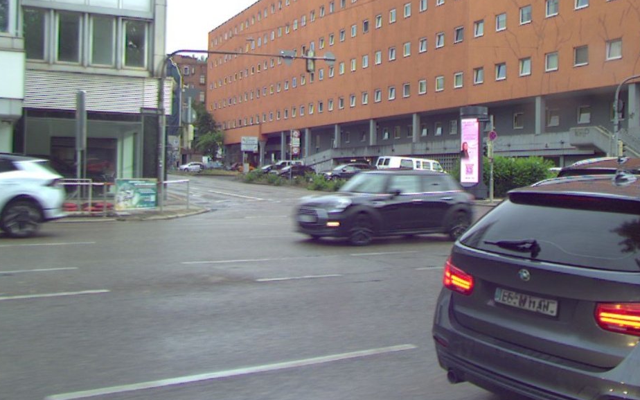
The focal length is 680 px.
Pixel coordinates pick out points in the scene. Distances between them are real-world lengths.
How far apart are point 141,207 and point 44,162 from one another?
26.2ft

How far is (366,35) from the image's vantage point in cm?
7580

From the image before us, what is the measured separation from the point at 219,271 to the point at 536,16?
50072 millimetres

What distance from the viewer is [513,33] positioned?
5525 centimetres

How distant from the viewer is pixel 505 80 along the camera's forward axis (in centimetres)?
5605

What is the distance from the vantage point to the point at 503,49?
56.3 meters

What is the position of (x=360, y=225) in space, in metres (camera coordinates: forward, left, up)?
(13.75, -0.80, -0.49)

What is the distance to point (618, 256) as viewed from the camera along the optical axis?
301 centimetres

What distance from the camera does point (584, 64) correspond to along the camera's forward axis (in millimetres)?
48981

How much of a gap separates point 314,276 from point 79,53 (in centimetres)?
1994

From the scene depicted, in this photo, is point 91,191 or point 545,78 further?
point 545,78

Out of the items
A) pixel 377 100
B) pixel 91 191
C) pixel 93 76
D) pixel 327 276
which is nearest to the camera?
pixel 327 276

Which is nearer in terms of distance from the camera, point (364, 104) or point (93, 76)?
point (93, 76)

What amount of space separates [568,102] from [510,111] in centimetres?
659

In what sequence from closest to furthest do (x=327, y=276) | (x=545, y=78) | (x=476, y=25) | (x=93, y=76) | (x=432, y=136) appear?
1. (x=327, y=276)
2. (x=93, y=76)
3. (x=545, y=78)
4. (x=476, y=25)
5. (x=432, y=136)

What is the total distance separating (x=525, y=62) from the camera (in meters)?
54.0

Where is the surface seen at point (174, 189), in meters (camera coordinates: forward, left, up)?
(35.49, 7.66, 0.54)

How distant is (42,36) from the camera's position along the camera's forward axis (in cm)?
2465

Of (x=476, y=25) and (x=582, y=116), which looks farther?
(x=476, y=25)

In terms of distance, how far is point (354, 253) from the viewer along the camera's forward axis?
11059 millimetres

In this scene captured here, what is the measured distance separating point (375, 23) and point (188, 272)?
68824 millimetres

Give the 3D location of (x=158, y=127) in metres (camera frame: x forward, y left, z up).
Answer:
(26.14, 6.29, 2.71)

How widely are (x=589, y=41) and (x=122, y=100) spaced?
3573cm
